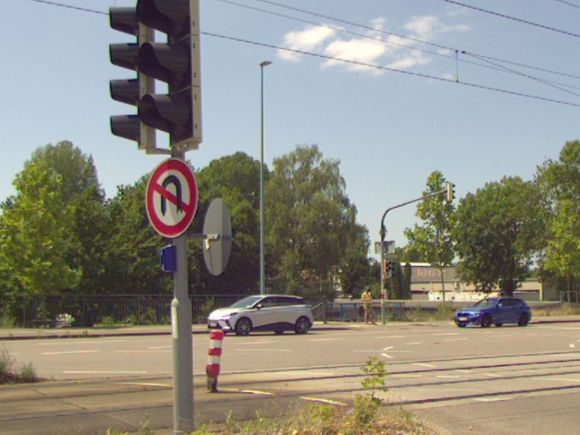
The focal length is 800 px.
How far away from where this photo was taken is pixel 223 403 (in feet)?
28.8

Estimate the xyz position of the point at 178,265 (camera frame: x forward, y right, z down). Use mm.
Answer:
(69171, -9608, 4067)

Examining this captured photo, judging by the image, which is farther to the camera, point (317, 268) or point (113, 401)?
point (317, 268)

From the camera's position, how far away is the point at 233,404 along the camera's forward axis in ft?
28.8

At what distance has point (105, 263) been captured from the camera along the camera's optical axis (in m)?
59.4

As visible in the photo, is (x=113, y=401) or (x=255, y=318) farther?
(x=255, y=318)

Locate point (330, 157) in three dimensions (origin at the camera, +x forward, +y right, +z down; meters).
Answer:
(75.87, 3.85, -5.45)

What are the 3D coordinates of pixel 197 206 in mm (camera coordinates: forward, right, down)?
(6371, -728, -78)

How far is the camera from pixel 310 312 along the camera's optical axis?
3140 cm

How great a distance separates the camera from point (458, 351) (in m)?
16.2

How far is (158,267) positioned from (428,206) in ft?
84.5

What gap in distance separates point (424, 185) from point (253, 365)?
35.8 meters

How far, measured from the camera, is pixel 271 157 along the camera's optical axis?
247ft

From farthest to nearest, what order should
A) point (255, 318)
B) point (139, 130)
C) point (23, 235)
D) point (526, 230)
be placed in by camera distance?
point (526, 230), point (23, 235), point (255, 318), point (139, 130)

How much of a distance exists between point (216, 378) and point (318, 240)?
57.6 m

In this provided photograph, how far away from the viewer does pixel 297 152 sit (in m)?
73.6

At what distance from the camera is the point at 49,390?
10.0 meters

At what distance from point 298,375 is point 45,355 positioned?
6.23 meters

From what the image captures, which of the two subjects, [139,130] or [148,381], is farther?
[148,381]

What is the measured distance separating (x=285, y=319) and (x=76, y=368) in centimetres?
1819

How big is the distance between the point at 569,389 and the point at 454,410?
2696mm

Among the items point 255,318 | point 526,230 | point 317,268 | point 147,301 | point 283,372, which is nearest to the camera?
point 283,372

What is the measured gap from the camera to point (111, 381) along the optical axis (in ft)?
36.4
